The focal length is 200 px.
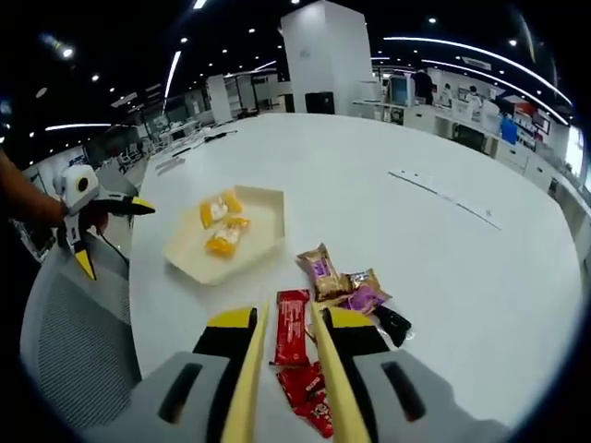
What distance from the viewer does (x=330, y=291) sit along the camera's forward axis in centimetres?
19.1

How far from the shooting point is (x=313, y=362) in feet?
0.48

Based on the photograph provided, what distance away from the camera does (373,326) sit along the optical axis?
0.08m

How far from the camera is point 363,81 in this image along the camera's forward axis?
1955 mm

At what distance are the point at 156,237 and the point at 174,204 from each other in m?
0.13

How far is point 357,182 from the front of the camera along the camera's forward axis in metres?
0.39

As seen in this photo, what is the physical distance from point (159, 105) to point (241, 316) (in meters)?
7.21

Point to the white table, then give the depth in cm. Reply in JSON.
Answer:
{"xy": [443, 268], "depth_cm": 19.5}

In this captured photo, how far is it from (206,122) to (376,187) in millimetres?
6501

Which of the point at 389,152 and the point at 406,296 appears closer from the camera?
the point at 406,296

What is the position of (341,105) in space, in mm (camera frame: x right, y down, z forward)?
(718, -1740, 2419)

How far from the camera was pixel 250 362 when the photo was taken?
0.06 meters

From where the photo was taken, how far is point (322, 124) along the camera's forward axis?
2.982ft

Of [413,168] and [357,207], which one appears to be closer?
[357,207]

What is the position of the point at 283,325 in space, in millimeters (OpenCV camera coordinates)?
(-8, 98, 170)

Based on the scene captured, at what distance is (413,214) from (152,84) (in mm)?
6980

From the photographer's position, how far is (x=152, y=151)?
4575 millimetres
